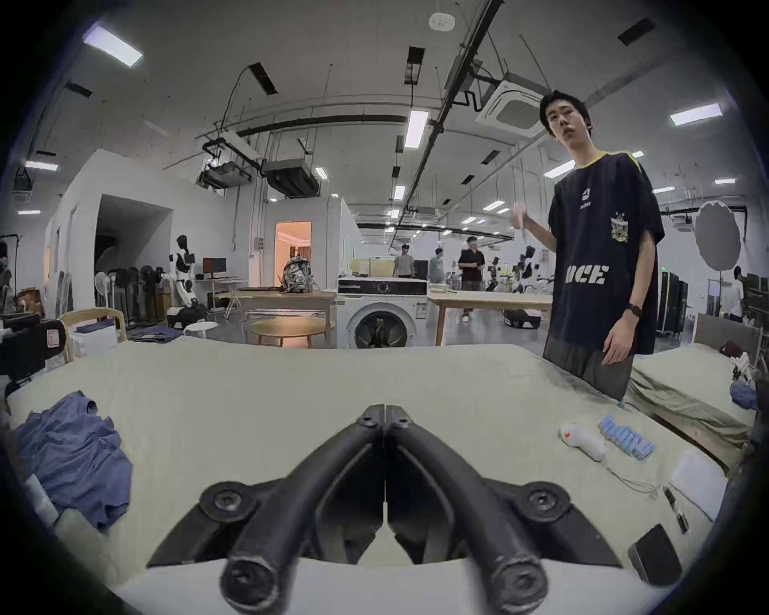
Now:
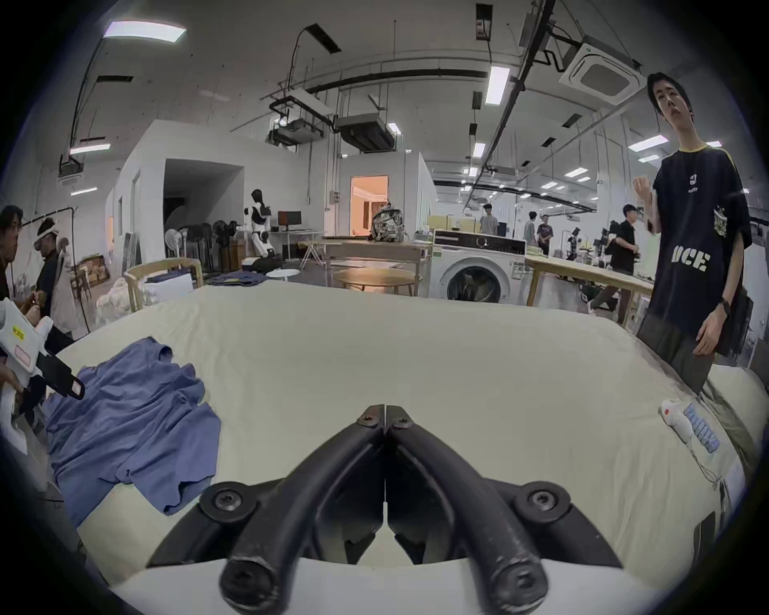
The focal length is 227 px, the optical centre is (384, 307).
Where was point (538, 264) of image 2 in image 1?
[443, 301]
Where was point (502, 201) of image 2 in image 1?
[425, 239]
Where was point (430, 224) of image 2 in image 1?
[353, 267]
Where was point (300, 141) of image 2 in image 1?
[229, 184]
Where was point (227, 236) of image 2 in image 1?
[153, 282]
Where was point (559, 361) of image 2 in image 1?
[439, 401]
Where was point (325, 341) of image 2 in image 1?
[216, 399]
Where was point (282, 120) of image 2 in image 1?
[214, 161]
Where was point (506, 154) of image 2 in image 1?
[427, 194]
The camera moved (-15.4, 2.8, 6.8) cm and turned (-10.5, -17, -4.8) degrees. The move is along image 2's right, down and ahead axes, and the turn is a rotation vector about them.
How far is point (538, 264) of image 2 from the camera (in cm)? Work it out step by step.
Match in image 1: (443, 301)
Lens distortion: too large to triangulate
Estimated depth ≈ 118.6 cm
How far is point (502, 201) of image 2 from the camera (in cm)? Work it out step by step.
Match in image 1: (425, 239)
Lens distortion: too large to triangulate
Estimated depth ≈ 655.6 cm
